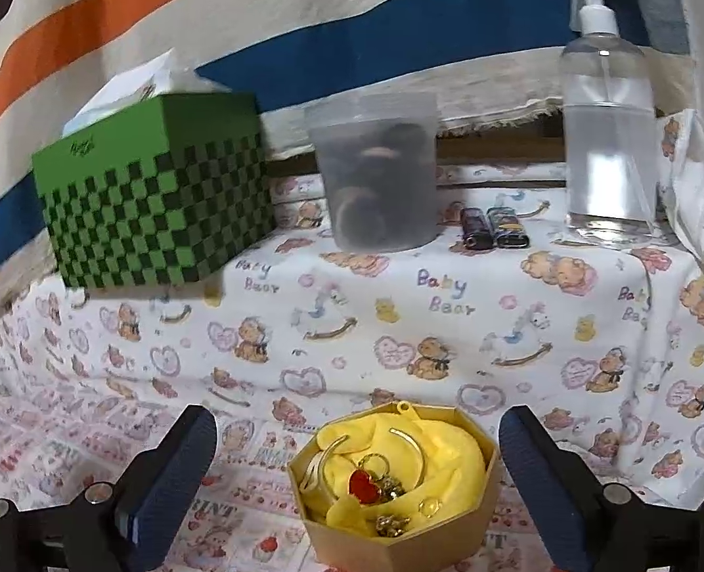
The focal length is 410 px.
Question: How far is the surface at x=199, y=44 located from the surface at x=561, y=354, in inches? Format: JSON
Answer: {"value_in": 15.5}

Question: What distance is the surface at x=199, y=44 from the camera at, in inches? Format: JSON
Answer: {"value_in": 12.0}

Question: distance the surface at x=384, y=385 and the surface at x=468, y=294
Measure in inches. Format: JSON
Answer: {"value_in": 3.7}

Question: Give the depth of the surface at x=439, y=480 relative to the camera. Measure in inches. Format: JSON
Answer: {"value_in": 8.5}

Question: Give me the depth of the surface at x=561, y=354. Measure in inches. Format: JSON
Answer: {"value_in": 9.3}

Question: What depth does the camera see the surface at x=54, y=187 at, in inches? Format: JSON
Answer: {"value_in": 10.6}

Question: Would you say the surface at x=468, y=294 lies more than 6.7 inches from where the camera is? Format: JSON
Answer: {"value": true}

